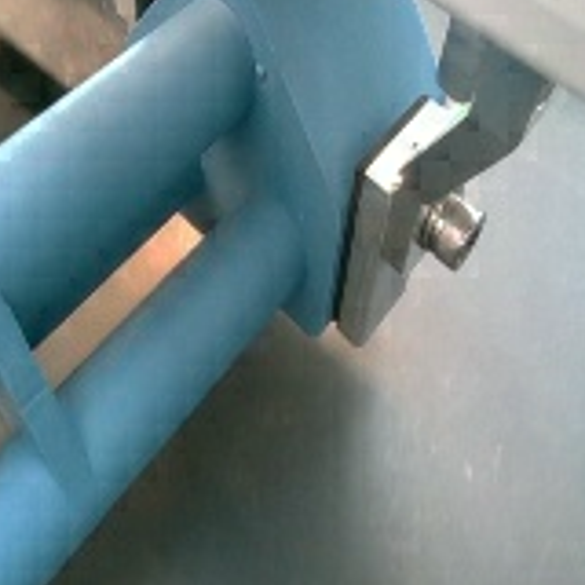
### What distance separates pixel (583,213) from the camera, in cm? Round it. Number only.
21

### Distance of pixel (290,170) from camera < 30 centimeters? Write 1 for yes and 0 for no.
1

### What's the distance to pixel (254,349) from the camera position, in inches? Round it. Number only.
6

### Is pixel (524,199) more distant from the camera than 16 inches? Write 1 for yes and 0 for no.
0

